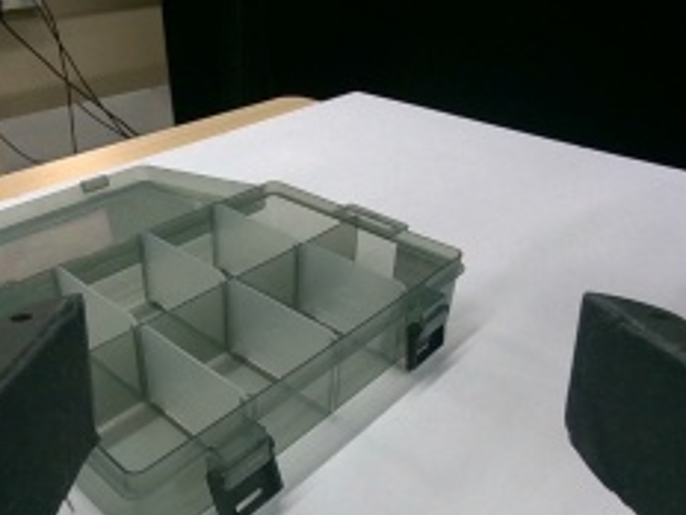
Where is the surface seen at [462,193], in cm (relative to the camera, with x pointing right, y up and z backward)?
(8.6, 4.6, -48.5)

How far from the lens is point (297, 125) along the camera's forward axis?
608mm

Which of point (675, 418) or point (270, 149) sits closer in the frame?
point (675, 418)

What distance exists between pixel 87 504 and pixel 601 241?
34.5cm

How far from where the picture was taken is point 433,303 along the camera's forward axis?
0.953 ft

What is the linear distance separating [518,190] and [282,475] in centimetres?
32.4

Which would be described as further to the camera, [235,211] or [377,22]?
[377,22]

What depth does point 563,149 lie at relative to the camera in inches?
23.07

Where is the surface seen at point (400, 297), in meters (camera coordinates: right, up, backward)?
(0.024, -0.017, -0.275)

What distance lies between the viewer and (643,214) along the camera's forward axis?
18.37 inches

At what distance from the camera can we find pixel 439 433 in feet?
0.870

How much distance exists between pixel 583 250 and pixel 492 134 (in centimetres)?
22.4

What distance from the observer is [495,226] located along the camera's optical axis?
0.438 m

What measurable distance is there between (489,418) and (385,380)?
47 mm

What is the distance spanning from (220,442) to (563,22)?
35.81 inches

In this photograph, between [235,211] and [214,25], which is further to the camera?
[214,25]

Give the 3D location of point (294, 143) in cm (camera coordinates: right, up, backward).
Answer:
(-4.4, 9.9, -56.6)

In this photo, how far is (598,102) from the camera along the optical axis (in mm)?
951

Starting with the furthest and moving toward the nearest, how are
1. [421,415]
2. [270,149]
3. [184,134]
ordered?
[184,134]
[270,149]
[421,415]

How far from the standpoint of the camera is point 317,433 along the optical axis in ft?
0.851

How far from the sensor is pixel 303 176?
503 mm

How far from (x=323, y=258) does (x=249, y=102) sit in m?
1.099

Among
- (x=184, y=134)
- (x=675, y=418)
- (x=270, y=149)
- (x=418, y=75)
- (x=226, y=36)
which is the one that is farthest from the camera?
(x=226, y=36)
